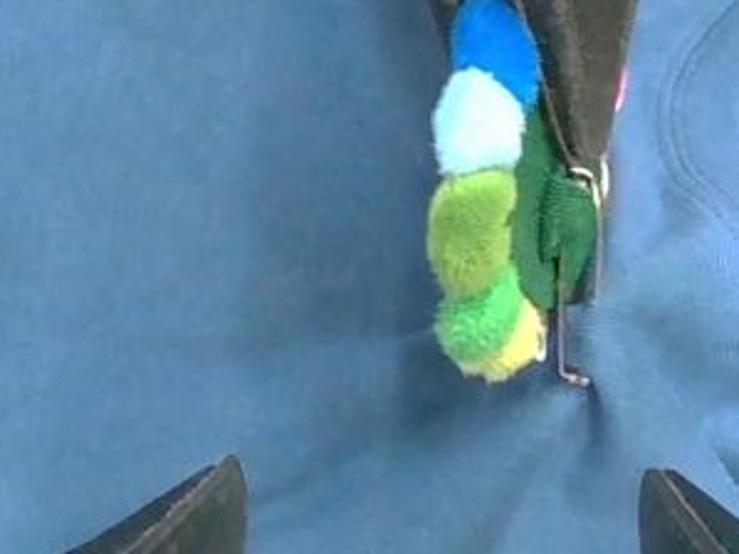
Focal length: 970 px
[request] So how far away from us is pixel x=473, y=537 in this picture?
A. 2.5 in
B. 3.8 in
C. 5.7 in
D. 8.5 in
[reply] D
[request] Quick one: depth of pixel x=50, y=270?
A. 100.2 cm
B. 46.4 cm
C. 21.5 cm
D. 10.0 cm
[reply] C
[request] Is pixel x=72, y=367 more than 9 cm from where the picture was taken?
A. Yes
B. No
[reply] A
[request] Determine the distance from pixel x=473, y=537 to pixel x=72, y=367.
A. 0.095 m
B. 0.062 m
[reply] A
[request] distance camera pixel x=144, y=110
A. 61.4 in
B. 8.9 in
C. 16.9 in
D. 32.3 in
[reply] B
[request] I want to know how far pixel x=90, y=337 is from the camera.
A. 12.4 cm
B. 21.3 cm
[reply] B
